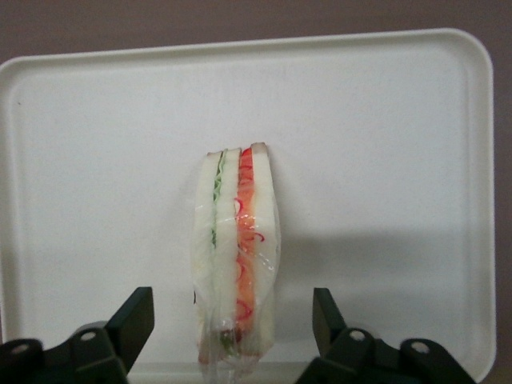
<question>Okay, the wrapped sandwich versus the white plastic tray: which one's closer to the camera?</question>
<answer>wrapped sandwich</answer>
